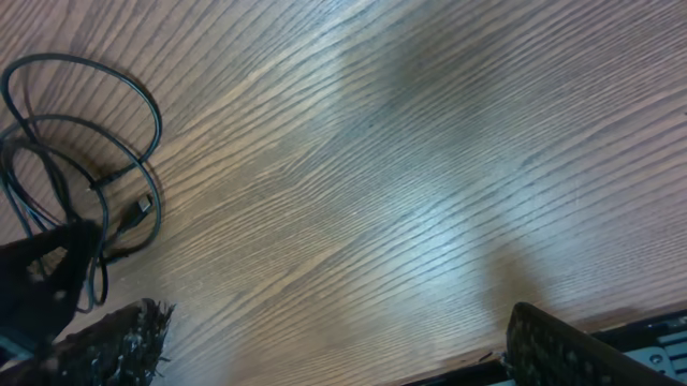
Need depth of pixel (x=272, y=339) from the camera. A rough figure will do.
about 41 centimeters

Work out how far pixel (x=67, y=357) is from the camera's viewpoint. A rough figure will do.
about 6 centimeters

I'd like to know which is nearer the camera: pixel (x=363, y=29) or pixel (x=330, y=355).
pixel (x=363, y=29)

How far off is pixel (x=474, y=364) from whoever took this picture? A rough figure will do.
about 35 centimeters

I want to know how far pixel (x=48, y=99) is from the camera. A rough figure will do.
about 30 centimeters

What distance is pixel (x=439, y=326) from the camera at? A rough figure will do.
about 36 centimeters

